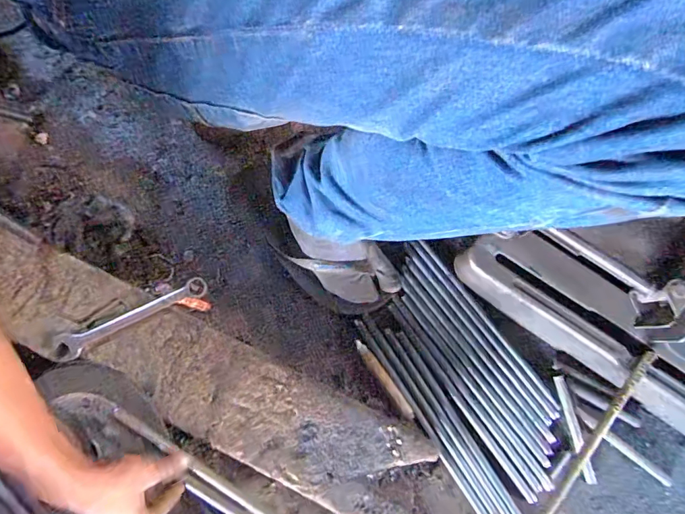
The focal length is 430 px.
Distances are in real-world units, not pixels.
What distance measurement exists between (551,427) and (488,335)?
0.144 metres

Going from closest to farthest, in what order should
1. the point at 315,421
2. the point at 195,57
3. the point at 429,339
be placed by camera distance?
the point at 195,57 → the point at 315,421 → the point at 429,339

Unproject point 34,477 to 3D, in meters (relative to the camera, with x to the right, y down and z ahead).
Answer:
(-0.247, 0.177, 0.347)

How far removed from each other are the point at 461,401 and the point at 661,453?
276mm

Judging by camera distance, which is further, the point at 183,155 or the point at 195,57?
the point at 183,155

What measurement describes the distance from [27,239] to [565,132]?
0.616m

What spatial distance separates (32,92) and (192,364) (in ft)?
1.616

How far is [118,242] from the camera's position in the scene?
58.9 centimetres

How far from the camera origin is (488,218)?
241 millimetres

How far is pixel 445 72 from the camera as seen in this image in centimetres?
17.6

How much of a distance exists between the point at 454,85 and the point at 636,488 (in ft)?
2.095

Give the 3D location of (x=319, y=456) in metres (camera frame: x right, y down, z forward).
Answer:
(-0.028, 0.241, 0.526)

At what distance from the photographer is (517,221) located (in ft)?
0.766

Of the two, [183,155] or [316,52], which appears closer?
[316,52]

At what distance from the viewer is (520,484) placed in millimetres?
565

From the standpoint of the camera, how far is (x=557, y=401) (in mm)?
588

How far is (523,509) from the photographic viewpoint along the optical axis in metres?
0.561

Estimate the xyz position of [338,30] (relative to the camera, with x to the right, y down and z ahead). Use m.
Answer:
(-0.002, -0.102, 0.194)

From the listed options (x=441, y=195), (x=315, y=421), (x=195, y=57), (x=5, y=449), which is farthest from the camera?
(x=315, y=421)

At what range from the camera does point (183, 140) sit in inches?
25.95

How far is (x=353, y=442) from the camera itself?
1.732 feet

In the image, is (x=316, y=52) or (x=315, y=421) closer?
(x=316, y=52)

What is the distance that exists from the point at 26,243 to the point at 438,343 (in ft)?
1.832
